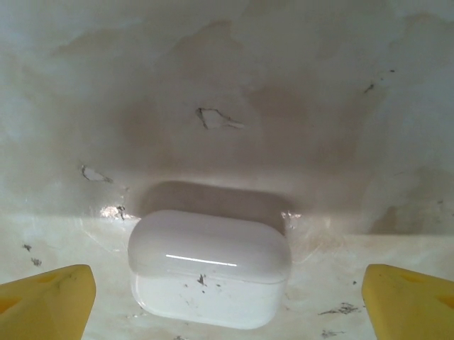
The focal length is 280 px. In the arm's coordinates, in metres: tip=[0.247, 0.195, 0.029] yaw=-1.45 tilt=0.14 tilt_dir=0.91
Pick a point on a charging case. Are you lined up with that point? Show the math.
Charging case: at (209, 265)
Going straight down, the gripper lands at: (230, 269)
Gap right in the image ≈ -0.007 m
Gap up in the image ≈ 0.001 m
Image right, in the arm's axes = (cos(yaw), sin(yaw)) = (cos(-1.45), sin(-1.45)) = (0.121, -0.993)
Image up, in the arm's axes = (-sin(yaw), cos(yaw)) = (0.993, 0.121)
Move = gap right × image right + gap up × image up = -0.007 × (0.121, -0.993) + 0.001 × (0.993, 0.121) = (0.000, 0.007) m
Goal = tip + move = (0.247, 0.195) + (0.000, 0.007) = (0.247, 0.202) m
Length of the move = √(0.000² + 0.007²) = 0.007 m
Lined up (within 0.02 m)? 0.007 < 0.02, so yes
